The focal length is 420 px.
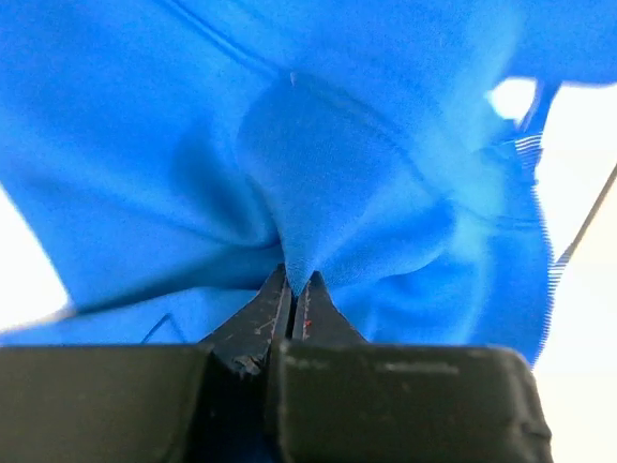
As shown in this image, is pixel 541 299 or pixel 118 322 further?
pixel 541 299

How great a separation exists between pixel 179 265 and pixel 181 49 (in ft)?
0.34

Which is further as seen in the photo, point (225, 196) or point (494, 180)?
point (494, 180)

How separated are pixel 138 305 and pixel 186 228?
45 mm

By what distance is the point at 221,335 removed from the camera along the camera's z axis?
87 millimetres

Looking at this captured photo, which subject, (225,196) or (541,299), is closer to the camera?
(225,196)

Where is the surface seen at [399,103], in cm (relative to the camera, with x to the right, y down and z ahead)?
(4.5, -6.3, 20.7)

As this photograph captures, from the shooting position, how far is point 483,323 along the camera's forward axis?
0.867 ft

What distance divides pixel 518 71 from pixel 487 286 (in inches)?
5.26

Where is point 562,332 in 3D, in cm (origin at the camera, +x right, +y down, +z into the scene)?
(17.7, 7.1, 28.7)

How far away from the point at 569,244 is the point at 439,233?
0.13 metres

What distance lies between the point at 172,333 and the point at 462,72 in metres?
0.20

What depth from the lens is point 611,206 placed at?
289 mm

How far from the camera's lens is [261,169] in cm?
19.8

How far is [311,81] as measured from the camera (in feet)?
0.68

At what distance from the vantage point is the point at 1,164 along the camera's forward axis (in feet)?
0.62

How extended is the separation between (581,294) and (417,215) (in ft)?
0.52

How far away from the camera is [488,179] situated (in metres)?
0.26

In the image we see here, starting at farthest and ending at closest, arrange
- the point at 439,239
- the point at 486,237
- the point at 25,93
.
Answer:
the point at 486,237, the point at 439,239, the point at 25,93

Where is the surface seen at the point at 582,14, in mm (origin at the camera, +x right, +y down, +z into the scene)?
(150, -118, 225)

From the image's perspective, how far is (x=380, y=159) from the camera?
7.90 inches

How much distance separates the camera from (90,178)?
0.20m

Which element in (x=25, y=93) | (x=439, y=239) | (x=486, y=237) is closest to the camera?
(x=25, y=93)
